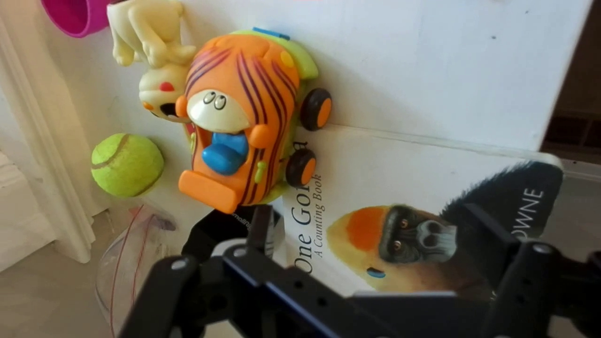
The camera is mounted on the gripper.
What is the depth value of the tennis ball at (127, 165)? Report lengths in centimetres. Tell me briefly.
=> About 33cm from the camera.
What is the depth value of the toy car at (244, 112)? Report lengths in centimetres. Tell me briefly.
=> About 21cm from the camera.
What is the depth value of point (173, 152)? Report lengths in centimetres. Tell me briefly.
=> About 36cm from the camera.
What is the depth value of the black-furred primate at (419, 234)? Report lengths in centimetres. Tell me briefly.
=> About 25cm from the camera.
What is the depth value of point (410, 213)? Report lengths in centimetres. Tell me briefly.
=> About 25cm from the camera.
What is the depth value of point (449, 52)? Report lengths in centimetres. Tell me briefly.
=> About 20cm from the camera.
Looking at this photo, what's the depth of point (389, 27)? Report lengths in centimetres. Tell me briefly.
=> Looks like 21cm.
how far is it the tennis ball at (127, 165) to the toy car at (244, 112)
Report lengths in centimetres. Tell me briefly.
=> Close to 18cm.
